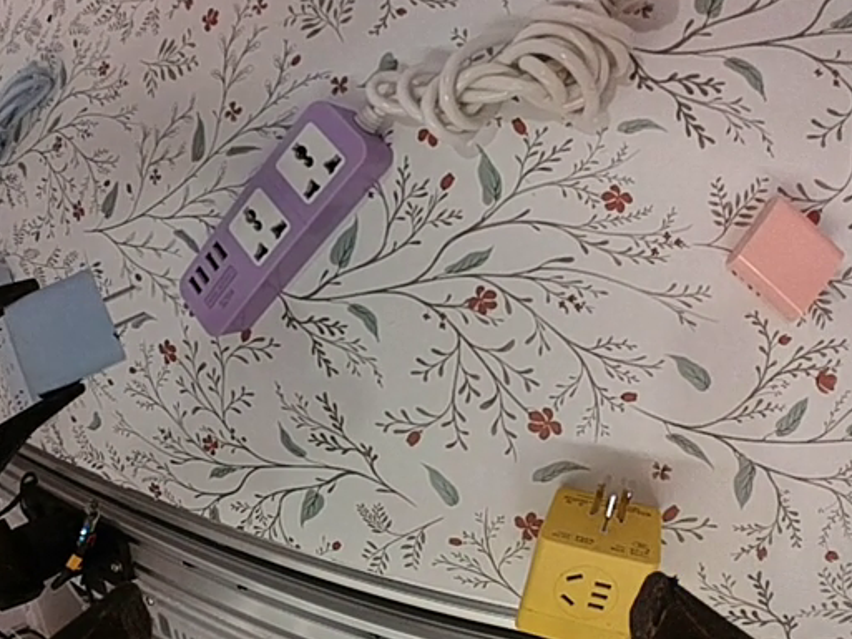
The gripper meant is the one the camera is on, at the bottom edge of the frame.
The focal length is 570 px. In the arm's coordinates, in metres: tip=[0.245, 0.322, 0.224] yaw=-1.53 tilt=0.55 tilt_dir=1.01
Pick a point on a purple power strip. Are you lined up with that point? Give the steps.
Purple power strip: at (309, 185)
Spot straight below the gripper: (572, 376)
Gap right in the picture: about -0.136 m
Gap up in the picture: about 0.104 m
Picture right, in the arm's axes = (cos(yaw), sin(yaw)) = (cos(-1.53), sin(-1.53)) = (0.041, -0.999)
Picture up, in the arm's axes = (-sin(yaw), cos(yaw)) = (0.999, 0.041)
Move = gap right * picture right + gap up * picture up = -0.136 * (0.041, -0.999) + 0.104 * (0.999, 0.041) = (0.098, 0.140) m
New position = tip + move = (0.245, 0.322) + (0.098, 0.140) = (0.343, 0.462) m
Distance to move = sqrt(0.098^2 + 0.140^2) = 0.171 m
Lined up (within 0.02 m)? 0.171 >= 0.02, so no
